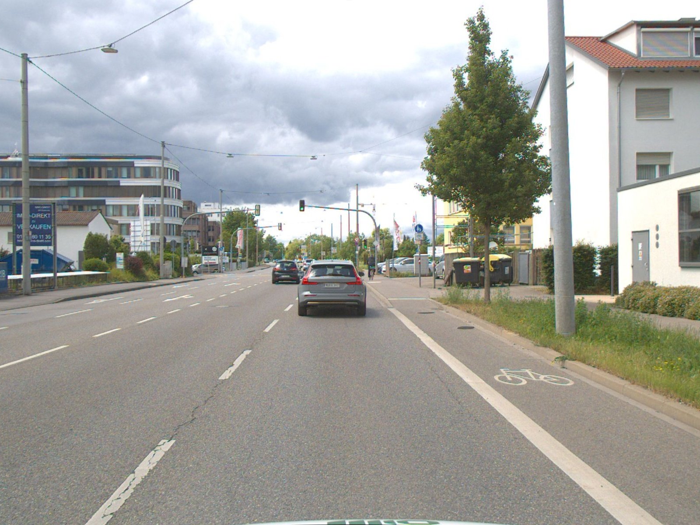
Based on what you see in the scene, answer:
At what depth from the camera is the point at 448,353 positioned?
1131 centimetres

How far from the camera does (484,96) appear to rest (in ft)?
70.2

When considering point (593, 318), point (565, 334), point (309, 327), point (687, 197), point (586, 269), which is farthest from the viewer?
point (586, 269)

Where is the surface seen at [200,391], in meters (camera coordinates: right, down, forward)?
(-1.68, 1.38, 7.95)

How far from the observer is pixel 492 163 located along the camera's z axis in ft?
66.8

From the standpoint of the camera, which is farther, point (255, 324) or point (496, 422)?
point (255, 324)

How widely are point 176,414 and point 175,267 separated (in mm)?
56843

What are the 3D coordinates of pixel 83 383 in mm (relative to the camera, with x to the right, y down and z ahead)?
(-3119, 1354, 8248)

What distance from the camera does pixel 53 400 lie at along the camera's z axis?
7.43 meters

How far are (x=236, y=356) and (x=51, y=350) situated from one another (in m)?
3.19

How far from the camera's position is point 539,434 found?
20.0 ft

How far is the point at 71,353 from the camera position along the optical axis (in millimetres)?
10989

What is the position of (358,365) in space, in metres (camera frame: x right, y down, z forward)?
(0.11, 1.39, 9.96)

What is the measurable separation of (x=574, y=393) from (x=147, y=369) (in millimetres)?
5423

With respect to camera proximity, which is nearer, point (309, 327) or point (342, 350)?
point (342, 350)

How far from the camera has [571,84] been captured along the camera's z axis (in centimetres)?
1257

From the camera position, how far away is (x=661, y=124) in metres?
31.3

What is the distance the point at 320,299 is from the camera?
17.9 meters

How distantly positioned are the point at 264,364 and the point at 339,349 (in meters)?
2.06

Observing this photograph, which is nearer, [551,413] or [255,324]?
[551,413]

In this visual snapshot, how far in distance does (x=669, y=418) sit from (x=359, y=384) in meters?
3.37

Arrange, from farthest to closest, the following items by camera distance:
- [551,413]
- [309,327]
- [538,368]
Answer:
[309,327], [538,368], [551,413]

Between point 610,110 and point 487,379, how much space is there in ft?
83.9
